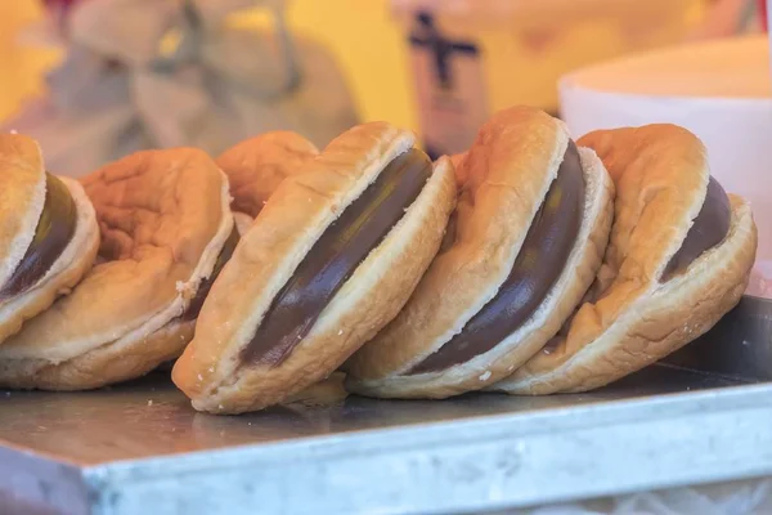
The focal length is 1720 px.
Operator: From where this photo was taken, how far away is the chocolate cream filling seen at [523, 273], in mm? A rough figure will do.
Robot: 541 millimeters
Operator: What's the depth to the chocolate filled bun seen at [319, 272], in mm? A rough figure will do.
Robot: 525 millimeters
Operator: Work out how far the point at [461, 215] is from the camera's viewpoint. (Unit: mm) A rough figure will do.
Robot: 560 millimeters
